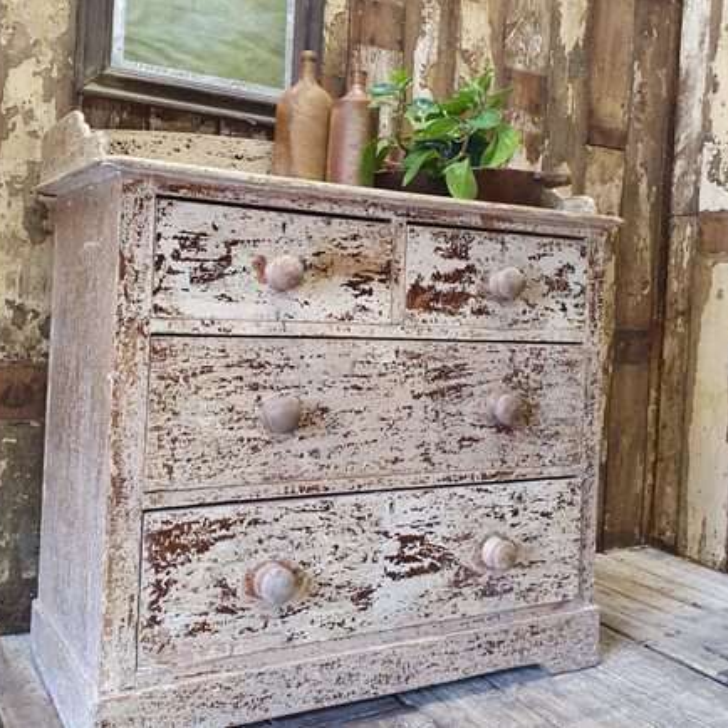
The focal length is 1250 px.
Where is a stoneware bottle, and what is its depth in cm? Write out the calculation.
Position in the image: (302, 124)
Endpoints: (299, 176), (309, 51)
Apparent size = sqrt((309 - 299)^2 + (176 - 51)^2) = 125 px
Actual size ≈ 23.8 cm
Distance = focal length * actual size / apparent size = 1250 * 23.8 / 125 = 238.0 cm
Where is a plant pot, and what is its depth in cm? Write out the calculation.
Position in the image: (487, 185)
Endpoints: (374, 182), (571, 182)
Apparent size = 571 - 374 = 197 px
Actual size ≈ 36.5 cm
Distance = focal length * actual size / apparent size = 1250 * 36.5 / 197 = 231.6 cm
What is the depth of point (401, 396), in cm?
217.4
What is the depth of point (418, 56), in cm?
277.7
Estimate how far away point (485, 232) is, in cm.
224.2
